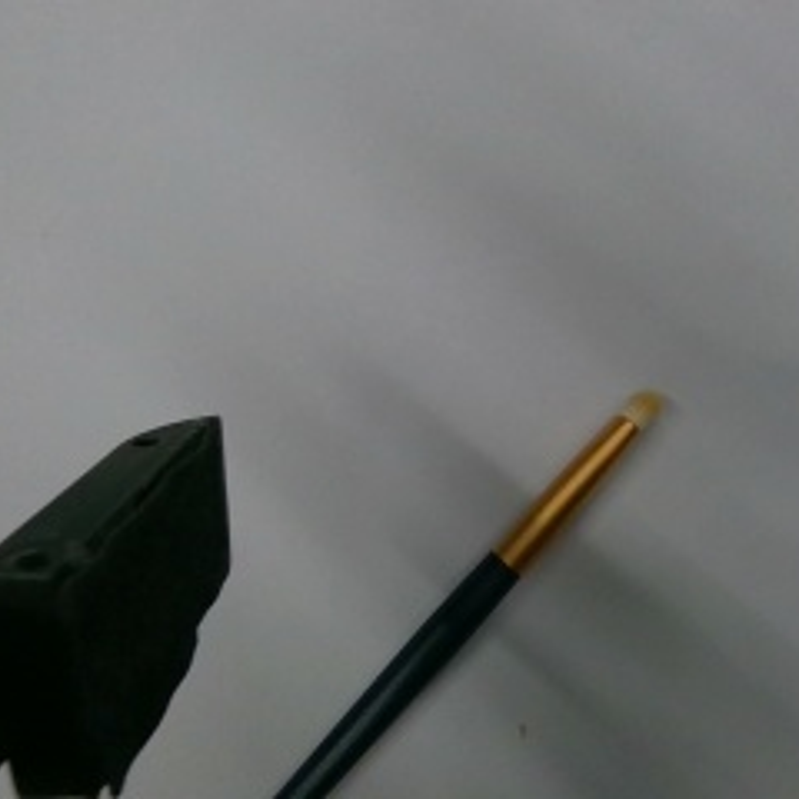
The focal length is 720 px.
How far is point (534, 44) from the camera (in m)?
0.157
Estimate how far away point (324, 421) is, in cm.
14.5
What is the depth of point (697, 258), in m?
0.145
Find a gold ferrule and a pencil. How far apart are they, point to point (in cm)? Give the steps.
Gold ferrule: pixel (564, 497), depth ≈ 13.5 cm
Pencil: pixel (491, 580), depth ≈ 13.3 cm
Difference in the image plane ≈ 2.0 cm
Depth difference = 13.5 - 13.3 = 0.2 cm
Distance = sqrt(difference in the image plane^2 + depth difference^2) = sqrt(2.0^2 + 0.2^2) = 2.0 cm
